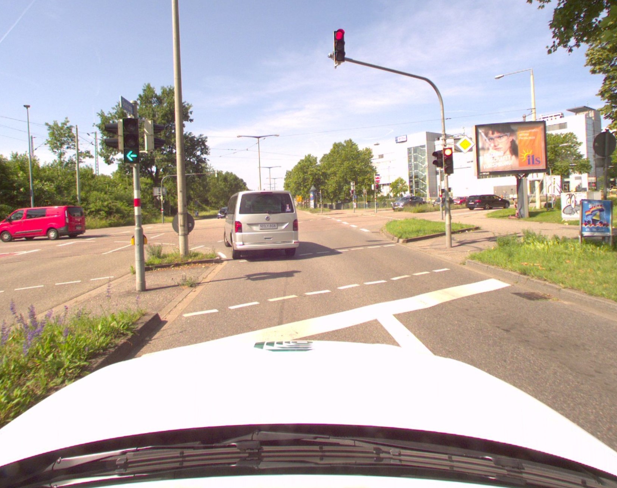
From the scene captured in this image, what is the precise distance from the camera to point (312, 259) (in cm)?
1006

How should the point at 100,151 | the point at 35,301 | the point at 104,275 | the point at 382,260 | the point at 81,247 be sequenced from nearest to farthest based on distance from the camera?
the point at 35,301 < the point at 104,275 < the point at 382,260 < the point at 81,247 < the point at 100,151

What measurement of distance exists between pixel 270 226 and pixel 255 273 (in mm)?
1868

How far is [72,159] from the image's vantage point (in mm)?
38315

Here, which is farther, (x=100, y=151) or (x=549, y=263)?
(x=100, y=151)

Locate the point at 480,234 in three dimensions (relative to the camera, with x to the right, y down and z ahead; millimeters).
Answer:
(6556, -442, 14684)

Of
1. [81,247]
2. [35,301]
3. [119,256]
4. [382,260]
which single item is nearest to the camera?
[35,301]

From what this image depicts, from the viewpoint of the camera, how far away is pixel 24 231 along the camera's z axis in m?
19.8

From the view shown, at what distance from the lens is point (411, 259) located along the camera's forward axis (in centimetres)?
1000

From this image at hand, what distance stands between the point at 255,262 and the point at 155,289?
11.1ft

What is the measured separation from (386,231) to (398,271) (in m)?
8.72

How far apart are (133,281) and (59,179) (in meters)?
36.9

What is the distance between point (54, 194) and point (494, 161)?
3489 cm

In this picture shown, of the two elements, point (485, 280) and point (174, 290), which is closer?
point (174, 290)

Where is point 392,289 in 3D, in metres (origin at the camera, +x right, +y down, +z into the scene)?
(1.46, 0.77, 6.72)

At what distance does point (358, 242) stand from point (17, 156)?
37663 millimetres

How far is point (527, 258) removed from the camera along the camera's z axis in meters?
8.12

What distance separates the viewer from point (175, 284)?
277 inches

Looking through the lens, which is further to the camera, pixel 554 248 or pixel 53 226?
pixel 53 226

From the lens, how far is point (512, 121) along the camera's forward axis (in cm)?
2022

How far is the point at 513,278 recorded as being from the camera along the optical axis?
24.2ft

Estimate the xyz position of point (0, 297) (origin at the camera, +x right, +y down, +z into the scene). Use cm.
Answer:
(-590, 101, 657)

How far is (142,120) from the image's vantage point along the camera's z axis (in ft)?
20.7
